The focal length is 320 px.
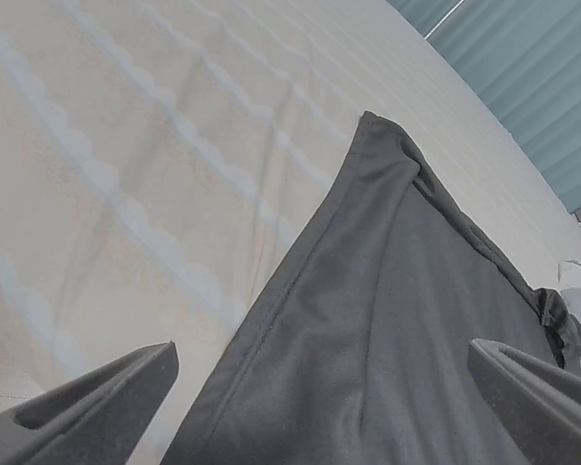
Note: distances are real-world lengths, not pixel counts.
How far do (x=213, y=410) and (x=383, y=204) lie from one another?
0.768ft

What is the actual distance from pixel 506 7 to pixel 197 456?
1.808m

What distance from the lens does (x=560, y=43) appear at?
101.0 cm

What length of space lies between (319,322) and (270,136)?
0.166m

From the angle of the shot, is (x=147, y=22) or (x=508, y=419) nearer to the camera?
(x=508, y=419)

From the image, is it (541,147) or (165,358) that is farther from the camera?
(541,147)

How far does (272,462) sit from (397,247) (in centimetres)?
21.2

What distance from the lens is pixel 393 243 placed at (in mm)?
293

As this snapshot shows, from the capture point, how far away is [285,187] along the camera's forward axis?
0.260 metres

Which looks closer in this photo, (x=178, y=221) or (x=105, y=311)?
(x=105, y=311)

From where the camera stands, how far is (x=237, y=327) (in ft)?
0.616

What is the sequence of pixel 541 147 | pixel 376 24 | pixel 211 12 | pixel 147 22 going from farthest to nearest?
pixel 541 147
pixel 376 24
pixel 211 12
pixel 147 22

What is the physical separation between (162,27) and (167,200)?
196 millimetres

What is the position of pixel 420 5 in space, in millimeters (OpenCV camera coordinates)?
(634, -1124, 1257)

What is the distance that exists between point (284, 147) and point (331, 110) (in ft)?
0.381

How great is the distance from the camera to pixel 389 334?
239mm

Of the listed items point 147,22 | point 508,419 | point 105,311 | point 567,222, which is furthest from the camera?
point 567,222

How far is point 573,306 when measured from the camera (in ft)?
1.620

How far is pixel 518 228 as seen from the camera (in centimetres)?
54.9

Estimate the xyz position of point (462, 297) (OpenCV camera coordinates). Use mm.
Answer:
(185, 75, 316)

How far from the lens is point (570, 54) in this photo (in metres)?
1.008

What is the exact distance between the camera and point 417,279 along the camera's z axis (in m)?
0.289

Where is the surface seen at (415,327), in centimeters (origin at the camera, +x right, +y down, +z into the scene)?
(10.5, 8.4, 25.7)
